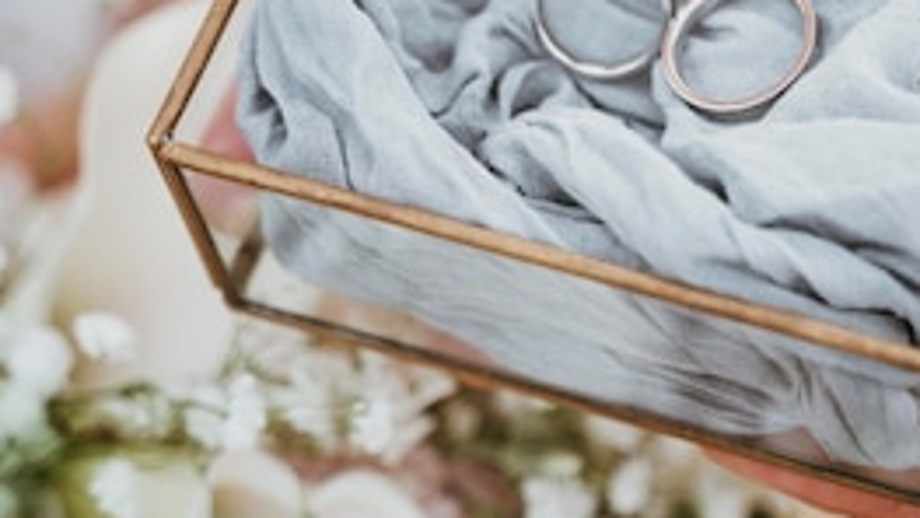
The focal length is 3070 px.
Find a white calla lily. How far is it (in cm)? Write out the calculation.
Position in the image: (134, 215)
Edge pixels: (127, 26), (138, 376)
Size in pixels = √((138 - 127)² + (376 - 26)²) = 350 px
True size ≈ 5.0 cm
Depth = focal length × true size / size in pixels = 3070 × 5.0 / 350 = 43.9 cm
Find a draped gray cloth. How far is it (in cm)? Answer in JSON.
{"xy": [631, 152], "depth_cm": 36.6}
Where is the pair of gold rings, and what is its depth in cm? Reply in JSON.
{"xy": [676, 26], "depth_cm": 39.0}
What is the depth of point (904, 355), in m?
0.348
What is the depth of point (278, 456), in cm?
40.9
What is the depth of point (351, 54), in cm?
37.7
